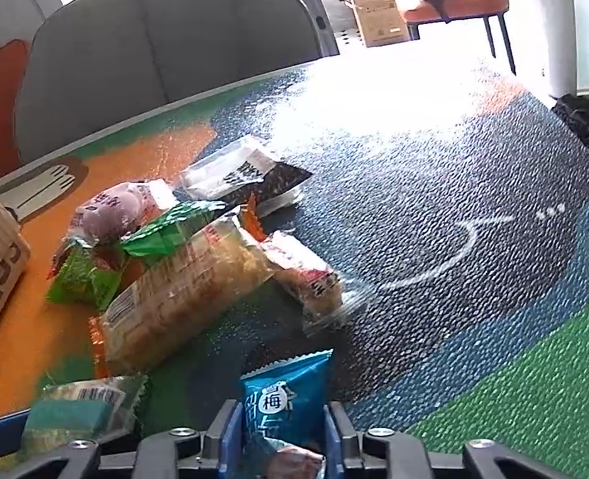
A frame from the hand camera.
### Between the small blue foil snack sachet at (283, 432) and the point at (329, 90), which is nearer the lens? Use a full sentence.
Between the point at (329, 90) and the small blue foil snack sachet at (283, 432), the one that comes first in depth is the small blue foil snack sachet at (283, 432).

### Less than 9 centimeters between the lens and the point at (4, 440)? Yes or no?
No.

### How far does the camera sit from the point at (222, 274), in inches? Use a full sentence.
From where the picture was taken, the point at (222, 274) is about 7.3 inches away.

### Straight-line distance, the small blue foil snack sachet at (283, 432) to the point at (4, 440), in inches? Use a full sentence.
The actual distance between the small blue foil snack sachet at (283, 432) and the point at (4, 440) is close to 5.1 inches.

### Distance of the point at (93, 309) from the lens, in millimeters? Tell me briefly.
The depth of the point at (93, 309) is 250 millimeters.

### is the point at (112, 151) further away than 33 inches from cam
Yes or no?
No.

